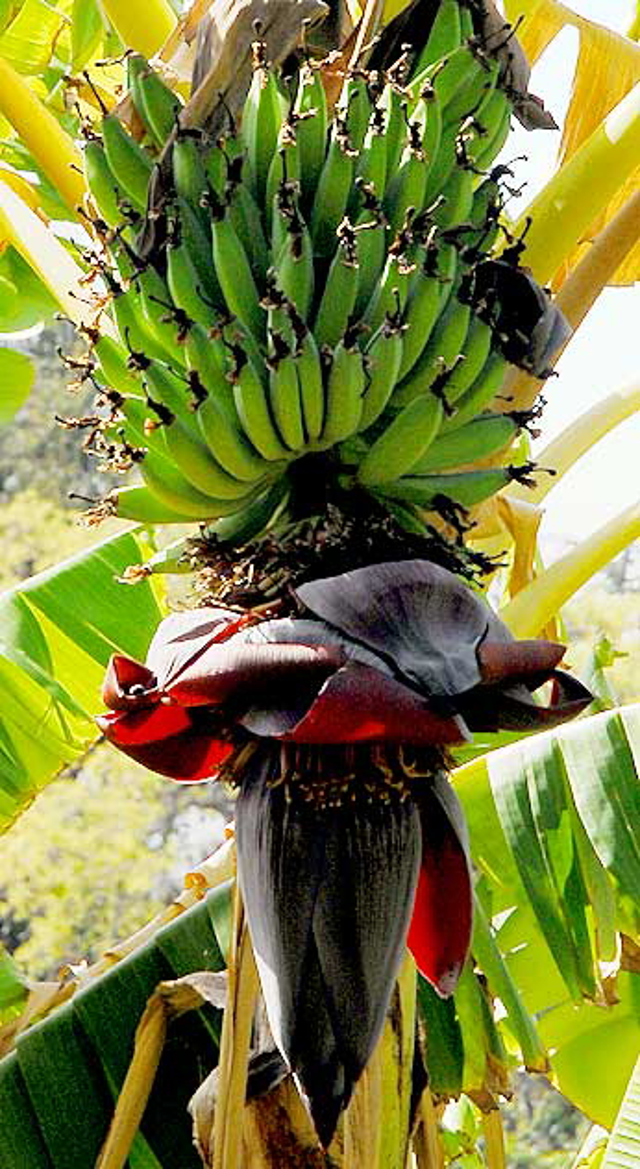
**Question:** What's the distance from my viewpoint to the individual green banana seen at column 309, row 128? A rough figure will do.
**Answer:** 157 cm

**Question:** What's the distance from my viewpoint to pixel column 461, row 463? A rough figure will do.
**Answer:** 160 cm

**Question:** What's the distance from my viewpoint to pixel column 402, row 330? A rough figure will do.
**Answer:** 150 cm

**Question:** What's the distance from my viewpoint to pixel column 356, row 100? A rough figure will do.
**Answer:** 160 cm

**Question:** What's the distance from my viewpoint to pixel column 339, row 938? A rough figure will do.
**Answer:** 141 cm

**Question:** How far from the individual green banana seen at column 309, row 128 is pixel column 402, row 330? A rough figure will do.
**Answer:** 18 cm

